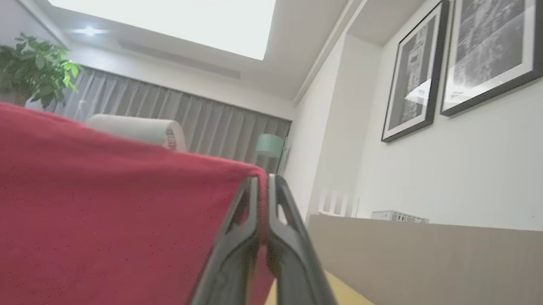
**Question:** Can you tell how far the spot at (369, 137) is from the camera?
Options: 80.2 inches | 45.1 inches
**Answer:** 80.2 inches

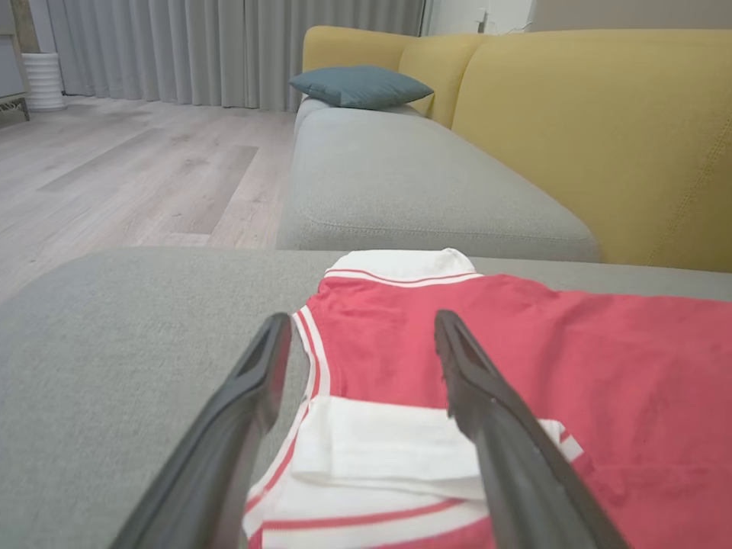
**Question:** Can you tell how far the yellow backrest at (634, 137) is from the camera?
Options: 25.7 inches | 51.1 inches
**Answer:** 25.7 inches

